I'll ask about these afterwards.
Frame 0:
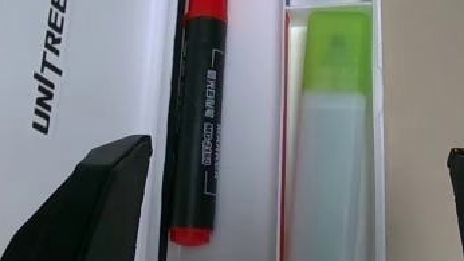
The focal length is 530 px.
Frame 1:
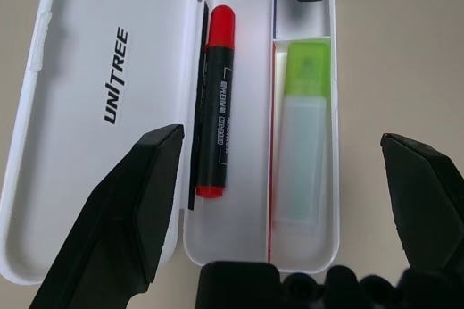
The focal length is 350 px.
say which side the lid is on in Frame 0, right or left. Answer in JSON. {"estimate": "left"}
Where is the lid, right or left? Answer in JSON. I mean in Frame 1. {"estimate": "left"}
